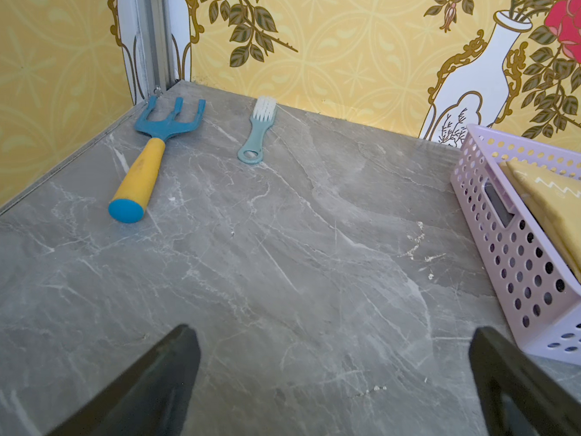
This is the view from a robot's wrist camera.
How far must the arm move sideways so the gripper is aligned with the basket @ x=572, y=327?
right 17.3 centimetres
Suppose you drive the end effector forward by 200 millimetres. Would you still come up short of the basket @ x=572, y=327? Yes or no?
no
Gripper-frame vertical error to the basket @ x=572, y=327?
down 9.3 centimetres
